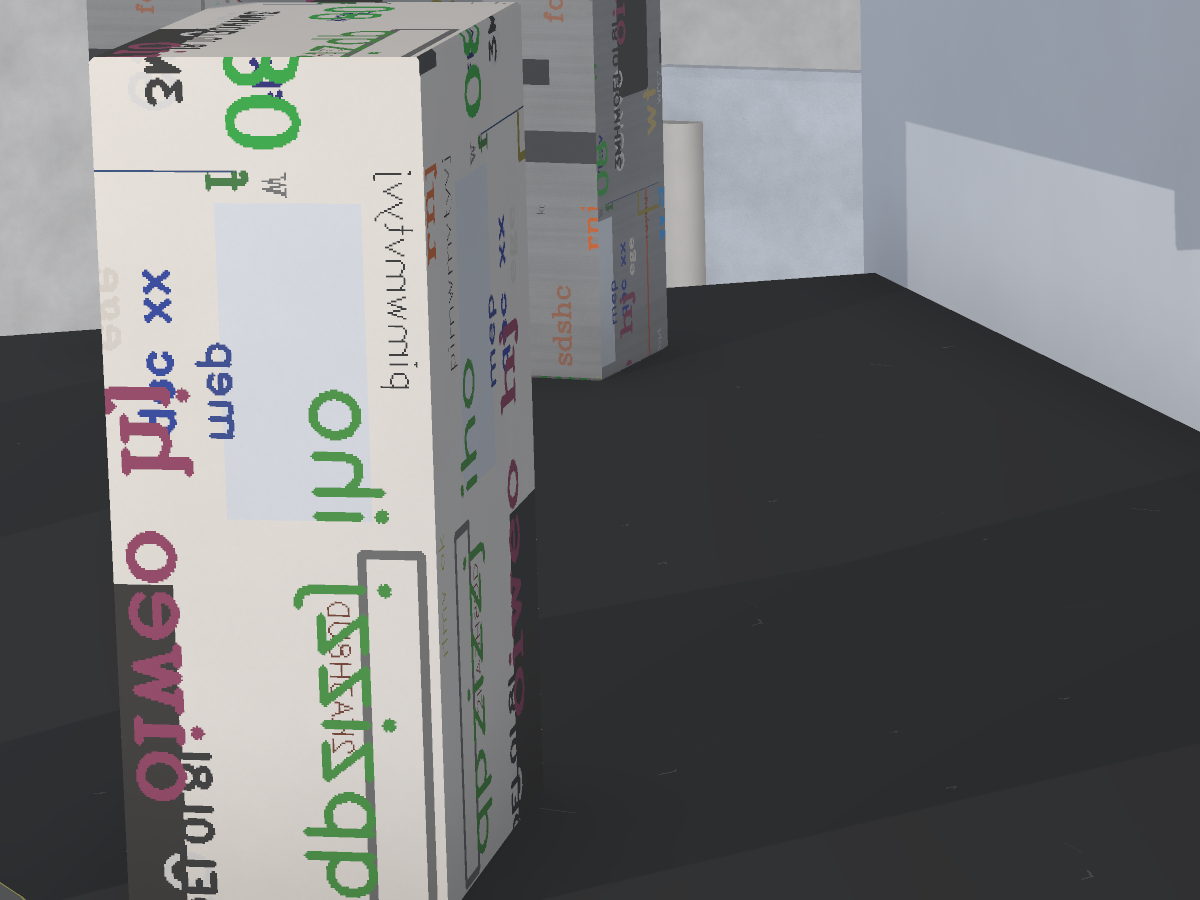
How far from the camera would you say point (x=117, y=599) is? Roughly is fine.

35in

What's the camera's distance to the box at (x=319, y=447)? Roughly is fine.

35in

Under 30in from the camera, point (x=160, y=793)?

no

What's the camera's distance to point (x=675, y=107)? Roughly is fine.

104in

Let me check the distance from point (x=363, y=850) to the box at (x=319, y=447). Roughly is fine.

3in

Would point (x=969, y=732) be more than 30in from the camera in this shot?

yes

